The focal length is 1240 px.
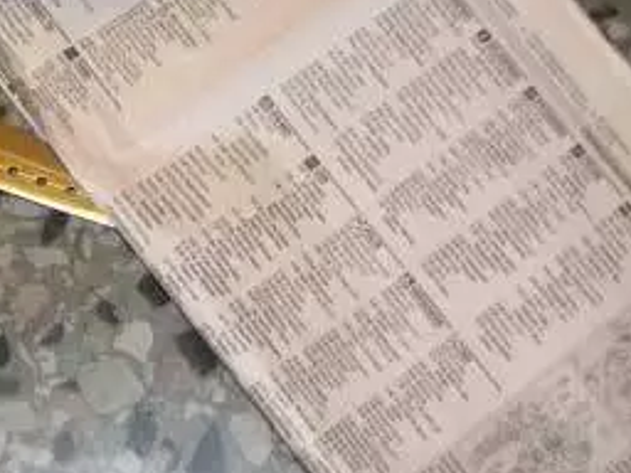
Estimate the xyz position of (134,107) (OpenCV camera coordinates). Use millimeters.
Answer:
(-86, -62, 584)

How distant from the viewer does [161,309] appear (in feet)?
1.90

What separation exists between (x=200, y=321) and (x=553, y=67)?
212mm

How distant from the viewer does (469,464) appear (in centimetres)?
59

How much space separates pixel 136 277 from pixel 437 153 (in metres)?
0.16

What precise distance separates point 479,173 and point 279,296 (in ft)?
0.37

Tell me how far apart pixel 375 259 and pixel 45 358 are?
0.16 metres

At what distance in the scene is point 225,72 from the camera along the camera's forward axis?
0.59 m

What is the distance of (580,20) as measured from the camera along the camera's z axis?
624 mm

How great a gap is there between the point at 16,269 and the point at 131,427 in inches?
3.5

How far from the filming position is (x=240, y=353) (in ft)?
1.89

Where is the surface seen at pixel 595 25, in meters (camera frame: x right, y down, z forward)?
(0.14, -0.10, 0.62)

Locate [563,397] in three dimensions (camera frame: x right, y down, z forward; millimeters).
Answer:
(111, 73, 598)

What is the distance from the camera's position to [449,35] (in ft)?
2.01

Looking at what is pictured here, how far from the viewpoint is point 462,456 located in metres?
0.59

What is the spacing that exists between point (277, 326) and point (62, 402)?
0.34 feet

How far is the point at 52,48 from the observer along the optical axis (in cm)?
59

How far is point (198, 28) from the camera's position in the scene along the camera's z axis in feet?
1.96
